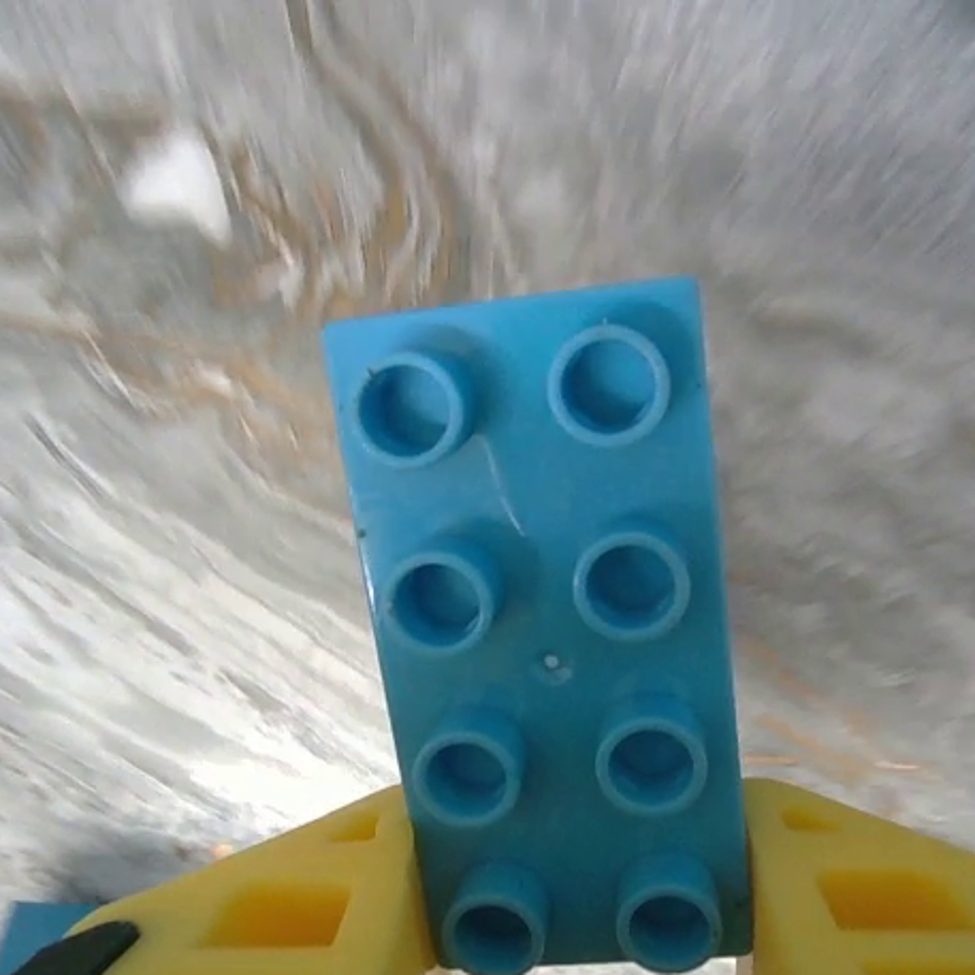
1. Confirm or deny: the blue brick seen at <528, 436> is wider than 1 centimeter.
Yes
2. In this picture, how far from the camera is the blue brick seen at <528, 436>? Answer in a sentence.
The blue brick seen at <528, 436> sits 7 centimeters from the camera.
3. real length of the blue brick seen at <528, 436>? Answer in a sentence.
The length of the blue brick seen at <528, 436> is about 6 centimeters.
